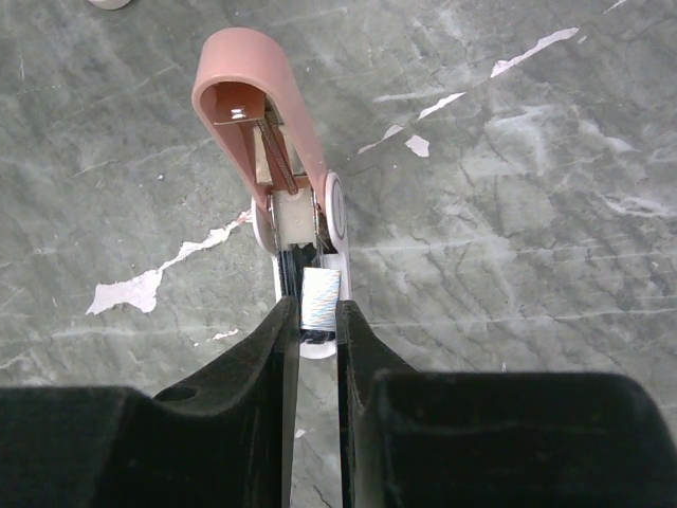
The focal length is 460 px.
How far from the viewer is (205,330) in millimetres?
184

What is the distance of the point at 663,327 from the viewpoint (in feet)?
0.504

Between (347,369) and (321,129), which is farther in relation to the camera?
(321,129)

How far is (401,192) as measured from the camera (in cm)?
16.6

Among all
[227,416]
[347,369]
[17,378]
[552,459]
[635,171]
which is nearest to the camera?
[552,459]

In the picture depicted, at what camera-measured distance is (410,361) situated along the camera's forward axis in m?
0.170

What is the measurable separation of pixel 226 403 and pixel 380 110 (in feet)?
0.423

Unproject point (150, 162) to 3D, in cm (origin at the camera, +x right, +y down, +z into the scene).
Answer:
(-7.5, -3.7, 18.3)

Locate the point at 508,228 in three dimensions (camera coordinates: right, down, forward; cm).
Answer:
(5.9, -0.9, 16.0)

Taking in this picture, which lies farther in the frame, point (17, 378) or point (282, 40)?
point (17, 378)

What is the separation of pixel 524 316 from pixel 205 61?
0.130 meters

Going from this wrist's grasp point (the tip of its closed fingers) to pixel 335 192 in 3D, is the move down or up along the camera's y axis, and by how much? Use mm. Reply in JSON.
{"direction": "up", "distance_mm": 38}

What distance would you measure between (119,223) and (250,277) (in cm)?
6.0

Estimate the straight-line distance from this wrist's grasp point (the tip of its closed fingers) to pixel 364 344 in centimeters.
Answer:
5.1

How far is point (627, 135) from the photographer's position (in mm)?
151

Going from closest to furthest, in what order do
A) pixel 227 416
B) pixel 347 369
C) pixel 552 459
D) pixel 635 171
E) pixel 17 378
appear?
pixel 552 459 < pixel 227 416 < pixel 347 369 < pixel 635 171 < pixel 17 378

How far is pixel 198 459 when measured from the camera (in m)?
0.050

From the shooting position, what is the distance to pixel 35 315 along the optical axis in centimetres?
19.9

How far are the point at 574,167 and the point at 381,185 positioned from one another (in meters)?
0.066

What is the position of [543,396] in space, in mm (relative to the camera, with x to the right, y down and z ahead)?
(15, 10, 33)

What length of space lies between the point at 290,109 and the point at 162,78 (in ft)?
0.318

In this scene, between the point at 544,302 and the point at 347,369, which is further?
the point at 544,302

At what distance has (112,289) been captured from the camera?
19.1cm

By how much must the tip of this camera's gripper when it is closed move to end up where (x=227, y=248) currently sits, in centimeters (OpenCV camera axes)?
(-3.8, -2.0, 3.1)

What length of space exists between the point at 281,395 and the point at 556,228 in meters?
0.115

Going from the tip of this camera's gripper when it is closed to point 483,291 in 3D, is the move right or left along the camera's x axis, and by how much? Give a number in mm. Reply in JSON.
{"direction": "right", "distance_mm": 58}

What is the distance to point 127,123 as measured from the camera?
184 millimetres
